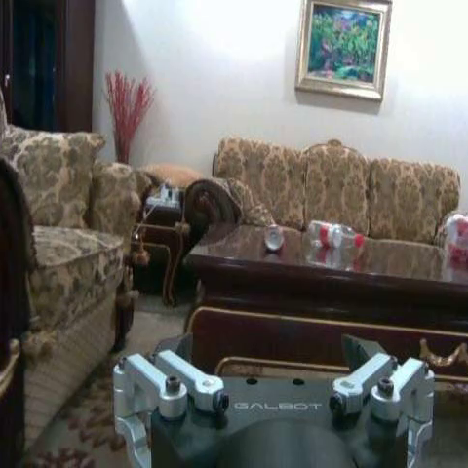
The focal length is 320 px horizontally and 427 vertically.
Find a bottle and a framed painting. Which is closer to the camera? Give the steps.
Bottle: at (327, 234), depth ≈ 115.3 cm
Framed painting: at (343, 33), depth ≈ 282.1 cm
Compare the depths: 115.3 < 282.1
Answer: bottle
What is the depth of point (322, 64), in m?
2.848
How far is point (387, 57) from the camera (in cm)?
283.6
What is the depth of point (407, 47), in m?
2.859
